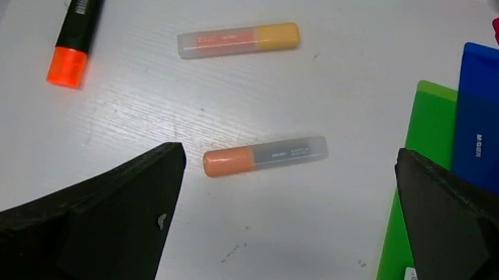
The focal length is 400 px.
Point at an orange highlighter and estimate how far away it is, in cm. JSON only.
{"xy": [268, 36], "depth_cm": 38.9}
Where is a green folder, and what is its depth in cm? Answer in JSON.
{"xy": [431, 124], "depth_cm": 42.3}
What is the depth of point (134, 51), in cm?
37.7
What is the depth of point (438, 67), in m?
0.44
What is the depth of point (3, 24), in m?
0.36
